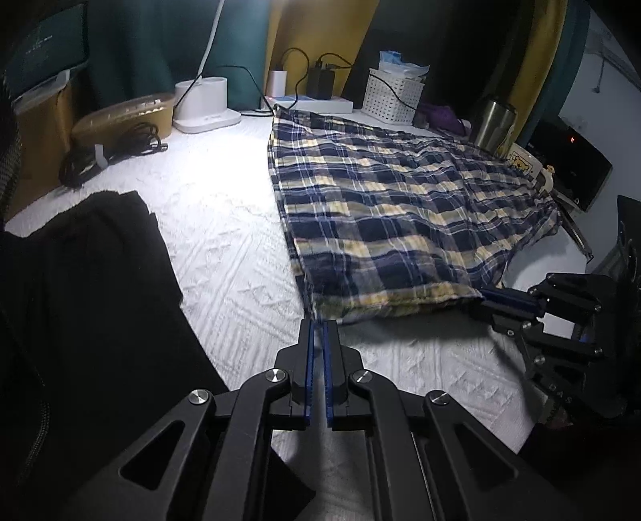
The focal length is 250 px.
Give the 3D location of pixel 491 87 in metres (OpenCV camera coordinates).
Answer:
(0.612, -0.627, 0.536)

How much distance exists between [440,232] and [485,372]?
0.383 feet

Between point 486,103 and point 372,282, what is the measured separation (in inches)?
21.44

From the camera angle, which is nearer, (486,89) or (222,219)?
(222,219)

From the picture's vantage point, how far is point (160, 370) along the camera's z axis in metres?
0.090

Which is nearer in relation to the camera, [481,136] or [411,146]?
[411,146]

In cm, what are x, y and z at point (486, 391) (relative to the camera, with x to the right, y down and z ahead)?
(11.1, 8.4, 11.9)

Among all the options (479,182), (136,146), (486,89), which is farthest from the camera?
(486,89)

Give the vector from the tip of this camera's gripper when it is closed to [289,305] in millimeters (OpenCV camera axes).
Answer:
(-17, -11, 9)

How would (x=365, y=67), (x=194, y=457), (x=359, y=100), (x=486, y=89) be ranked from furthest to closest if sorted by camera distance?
(x=486, y=89), (x=359, y=100), (x=365, y=67), (x=194, y=457)

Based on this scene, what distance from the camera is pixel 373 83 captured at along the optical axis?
415 millimetres

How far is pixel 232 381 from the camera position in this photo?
105 mm

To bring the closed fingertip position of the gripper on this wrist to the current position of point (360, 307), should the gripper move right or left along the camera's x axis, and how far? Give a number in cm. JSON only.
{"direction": "right", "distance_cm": 2.3}

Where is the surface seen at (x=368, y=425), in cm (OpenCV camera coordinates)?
(1.5, 5.0, 6.3)

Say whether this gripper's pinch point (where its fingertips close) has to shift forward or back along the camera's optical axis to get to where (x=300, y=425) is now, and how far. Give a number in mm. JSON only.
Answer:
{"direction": "back", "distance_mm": 65}

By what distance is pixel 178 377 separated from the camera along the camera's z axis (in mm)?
92

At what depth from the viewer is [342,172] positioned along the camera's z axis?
227 millimetres

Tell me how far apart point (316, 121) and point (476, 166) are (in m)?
0.254

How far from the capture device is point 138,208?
155 millimetres

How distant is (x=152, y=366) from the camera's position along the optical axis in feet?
0.295

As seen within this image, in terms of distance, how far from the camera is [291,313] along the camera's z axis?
0.137 m

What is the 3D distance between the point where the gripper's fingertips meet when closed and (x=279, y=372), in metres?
0.053

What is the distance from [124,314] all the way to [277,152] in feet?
0.691

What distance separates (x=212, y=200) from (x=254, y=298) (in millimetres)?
102

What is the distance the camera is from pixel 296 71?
1.221 feet

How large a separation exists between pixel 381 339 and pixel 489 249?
0.150 m
